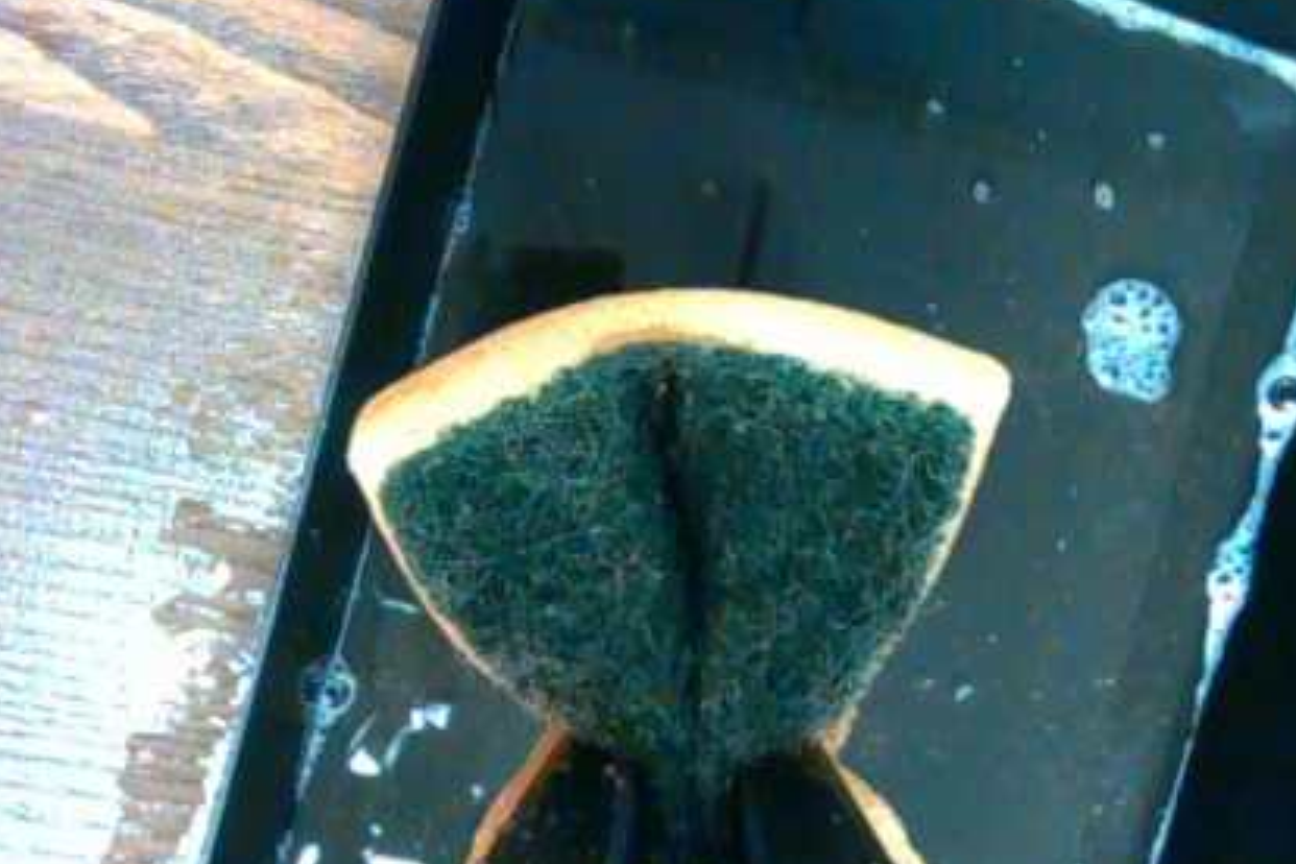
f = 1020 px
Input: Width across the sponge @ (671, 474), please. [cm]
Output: 4.5 cm
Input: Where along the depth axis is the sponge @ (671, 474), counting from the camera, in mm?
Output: 84 mm
